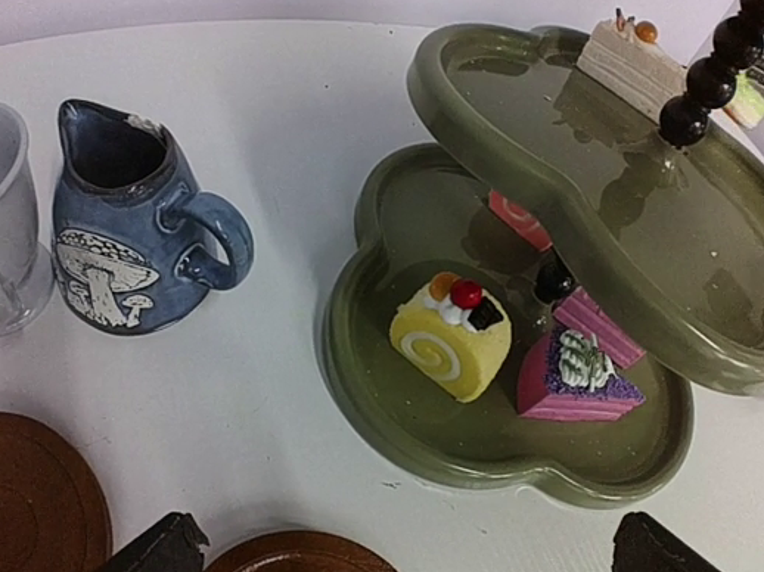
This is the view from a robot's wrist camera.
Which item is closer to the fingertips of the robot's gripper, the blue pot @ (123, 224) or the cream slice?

blue pot

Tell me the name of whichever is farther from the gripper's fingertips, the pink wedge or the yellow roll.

pink wedge

